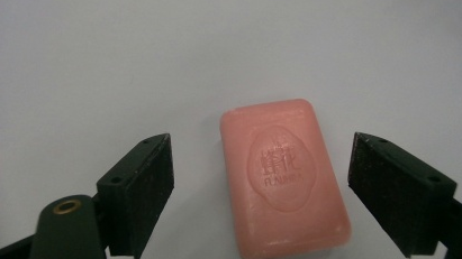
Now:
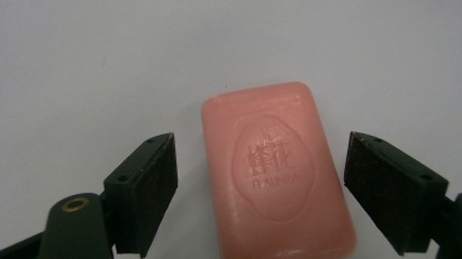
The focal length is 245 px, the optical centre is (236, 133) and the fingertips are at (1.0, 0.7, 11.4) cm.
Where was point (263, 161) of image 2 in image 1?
[273, 163]
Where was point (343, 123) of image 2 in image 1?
[341, 133]
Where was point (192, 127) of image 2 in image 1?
[210, 135]
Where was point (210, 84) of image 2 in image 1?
[226, 100]
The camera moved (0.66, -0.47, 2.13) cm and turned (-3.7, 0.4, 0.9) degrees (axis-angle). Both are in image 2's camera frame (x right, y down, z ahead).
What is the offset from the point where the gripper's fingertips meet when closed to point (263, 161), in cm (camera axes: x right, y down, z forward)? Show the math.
Same point in image 1: (273, 163)
Lens distortion: small
Corrected for the turn = (273, 163) rotated by (3.7, -0.4, -0.9) degrees = (271, 146)
Disparity in y = 146 - 161 = -15 px
Pixels from centre = 146 - 133 = 13 px
Depth = (focal length * move down - pixels from centre * move ahead) / disparity = (245 * (-0.47) - 13 * 2.13) / (-15) = (-115.15 - 27.69) / (-15) = -142.84 / (-15) = 9.5 cm
Right of the camera = (x - centre x) * depth / focal length = (263 - 236) * 9.5 / 245 = 1.0 cm
Down from the camera = (y - centre y) * depth / focal length = (161 - 133) * 9.5 / 245 = 1.1 cm
Offset = (right, down, depth) - fingertips = (1.0, 1.1, 9.5) - (1.0, 0.7, 11.4) = (0.0, 0.4, -1.9) cm
Between the fingers? yes
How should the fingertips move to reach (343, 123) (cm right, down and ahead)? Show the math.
Same point in image 1: (341, 133)
Lens distortion: small
Corrected for the turn = (341, 133) rotated by (3.7, -0.4, -0.9) degrees = (339, 116)
Disparity in y = 116 - 123 = -7 px, too small to triangulate
Depth ≈ 13.2 cm
Right of the camera = (x - centre x) * depth / focal length = (343 - 236) * 13.2 / 245 = 5.8 cm
Down from the camera = (y - centre y) * depth / focal length = (123 - 133) * 13.2 / 245 = -0.5 cm
Offset = (right, down, depth) - fingertips = (5.8, -0.5, 13.2) - (1.0, 0.7, 11.4) = (4.8, -1.2, 1.8) cm
Between the fingers? no
